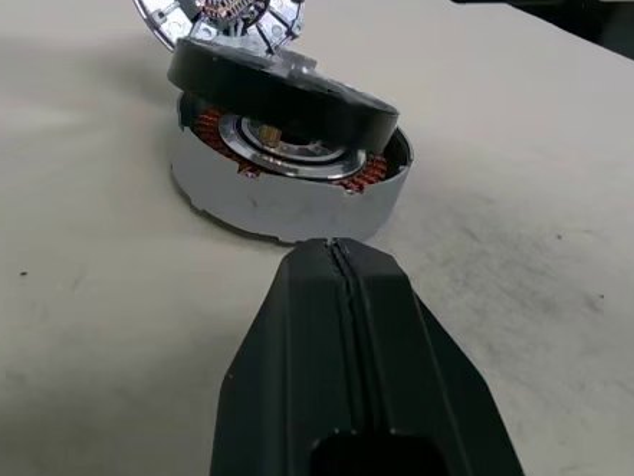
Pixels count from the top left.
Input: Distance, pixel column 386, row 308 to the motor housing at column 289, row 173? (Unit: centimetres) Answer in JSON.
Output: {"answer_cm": 12.5}
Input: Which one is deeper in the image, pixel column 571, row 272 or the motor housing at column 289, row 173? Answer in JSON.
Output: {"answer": "pixel column 571, row 272"}
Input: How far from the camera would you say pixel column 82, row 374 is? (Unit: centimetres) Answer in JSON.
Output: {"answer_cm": 13.7}
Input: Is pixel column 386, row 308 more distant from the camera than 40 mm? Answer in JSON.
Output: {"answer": true}
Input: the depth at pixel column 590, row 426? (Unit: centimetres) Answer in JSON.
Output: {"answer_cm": 16.8}
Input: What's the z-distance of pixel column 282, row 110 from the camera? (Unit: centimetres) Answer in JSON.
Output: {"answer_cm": 17.3}
